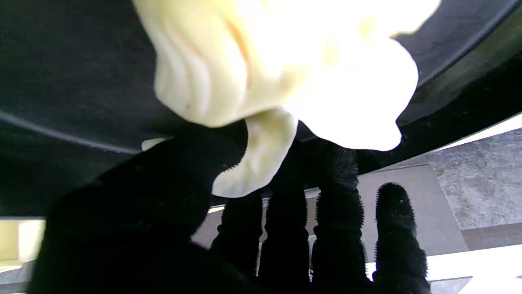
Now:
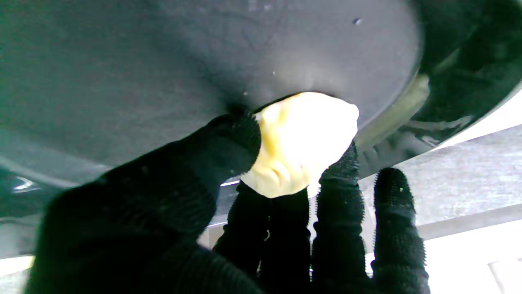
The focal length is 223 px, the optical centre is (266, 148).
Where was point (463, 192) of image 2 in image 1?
out of view
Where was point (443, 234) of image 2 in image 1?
out of view
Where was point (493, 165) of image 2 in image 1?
out of view
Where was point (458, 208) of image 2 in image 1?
out of view
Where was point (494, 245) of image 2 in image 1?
out of view
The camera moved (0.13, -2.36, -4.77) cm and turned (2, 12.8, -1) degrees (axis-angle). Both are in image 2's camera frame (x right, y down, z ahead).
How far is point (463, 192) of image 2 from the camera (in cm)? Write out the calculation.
Match in image 1: out of view, so can't triangulate
Depth ≈ 38.2 cm
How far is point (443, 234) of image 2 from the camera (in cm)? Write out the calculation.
Match in image 1: out of view, so can't triangulate
Depth ≈ 36.4 cm
